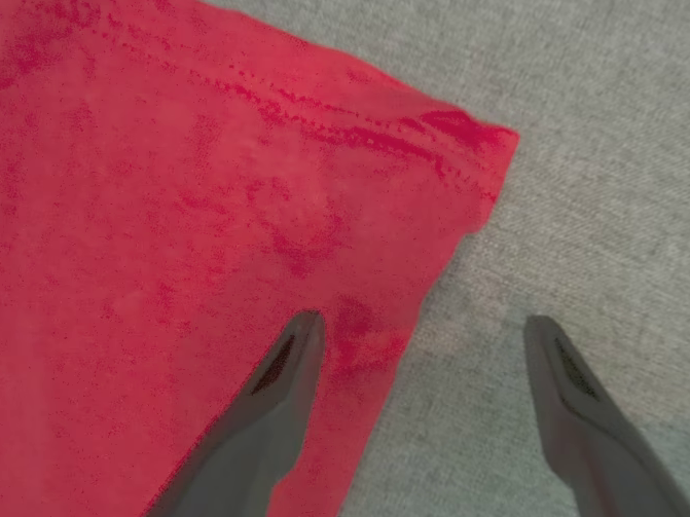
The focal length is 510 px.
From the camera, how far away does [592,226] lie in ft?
0.39

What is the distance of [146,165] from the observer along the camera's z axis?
5.15 inches

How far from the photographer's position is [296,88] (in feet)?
0.41

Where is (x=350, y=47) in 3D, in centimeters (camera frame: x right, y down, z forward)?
(0.1, -5.2, 12.6)

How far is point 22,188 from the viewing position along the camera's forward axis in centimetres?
13.4

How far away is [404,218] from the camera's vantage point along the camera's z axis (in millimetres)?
122

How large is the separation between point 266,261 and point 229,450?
61 millimetres

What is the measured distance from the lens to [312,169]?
126 millimetres

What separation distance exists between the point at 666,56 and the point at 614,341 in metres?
0.07

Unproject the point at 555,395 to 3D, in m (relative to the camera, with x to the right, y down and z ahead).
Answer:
(0.035, 0.023, 0.080)

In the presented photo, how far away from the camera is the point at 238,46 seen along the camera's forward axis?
0.13 m

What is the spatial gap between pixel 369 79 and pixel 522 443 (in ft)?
0.32

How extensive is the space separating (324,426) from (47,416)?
69mm

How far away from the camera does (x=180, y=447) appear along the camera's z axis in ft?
0.42

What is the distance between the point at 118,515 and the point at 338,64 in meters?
0.12

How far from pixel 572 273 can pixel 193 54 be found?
4.22 inches

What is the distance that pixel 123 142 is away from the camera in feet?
0.43

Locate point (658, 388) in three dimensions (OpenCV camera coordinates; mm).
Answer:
(77, 32, 115)
